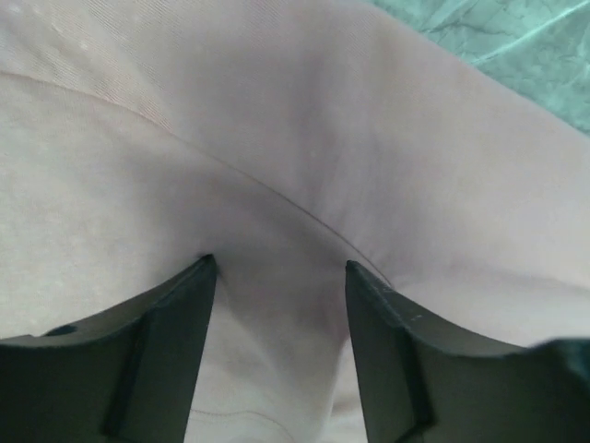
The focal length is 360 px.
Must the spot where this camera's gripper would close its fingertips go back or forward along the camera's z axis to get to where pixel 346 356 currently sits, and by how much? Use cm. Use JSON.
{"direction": "forward", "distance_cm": 3.4}

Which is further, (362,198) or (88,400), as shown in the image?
(362,198)

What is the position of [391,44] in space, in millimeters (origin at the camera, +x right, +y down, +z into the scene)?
(35, -64, 128)

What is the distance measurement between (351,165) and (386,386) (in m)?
0.088

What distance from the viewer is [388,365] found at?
79 mm

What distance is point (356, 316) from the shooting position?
0.398ft

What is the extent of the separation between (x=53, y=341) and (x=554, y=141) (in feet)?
0.627

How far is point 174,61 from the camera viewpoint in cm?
11.9

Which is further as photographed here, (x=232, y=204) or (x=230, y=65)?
(x=232, y=204)

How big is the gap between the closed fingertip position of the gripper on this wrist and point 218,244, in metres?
0.027

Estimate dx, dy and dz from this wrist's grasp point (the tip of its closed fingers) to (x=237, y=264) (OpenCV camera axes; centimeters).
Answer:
(-1.8, 0.0, 0.5)

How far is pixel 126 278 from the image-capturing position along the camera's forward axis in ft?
0.487

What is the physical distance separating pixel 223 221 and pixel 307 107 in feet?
0.180

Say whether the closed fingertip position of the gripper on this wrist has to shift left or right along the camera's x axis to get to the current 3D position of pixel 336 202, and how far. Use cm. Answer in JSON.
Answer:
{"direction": "right", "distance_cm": 2.4}

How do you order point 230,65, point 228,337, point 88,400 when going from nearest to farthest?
1. point 88,400
2. point 230,65
3. point 228,337

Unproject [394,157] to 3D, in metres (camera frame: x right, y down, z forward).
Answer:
(0.041, -0.027, 0.147)

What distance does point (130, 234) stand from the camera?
0.462ft

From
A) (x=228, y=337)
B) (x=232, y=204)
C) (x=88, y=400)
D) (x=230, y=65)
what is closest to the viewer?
(x=88, y=400)

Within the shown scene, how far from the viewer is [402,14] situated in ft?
0.410

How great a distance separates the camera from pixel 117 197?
5.28 inches

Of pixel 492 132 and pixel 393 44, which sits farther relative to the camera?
pixel 492 132

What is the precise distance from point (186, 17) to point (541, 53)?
133 mm

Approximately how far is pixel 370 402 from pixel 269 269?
0.075 meters

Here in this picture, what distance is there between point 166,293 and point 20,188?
0.073 metres

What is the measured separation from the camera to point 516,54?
5.43 inches

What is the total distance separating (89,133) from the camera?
0.123 m

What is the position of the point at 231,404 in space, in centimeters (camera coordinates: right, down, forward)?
(-3.2, 9.2, 18.4)
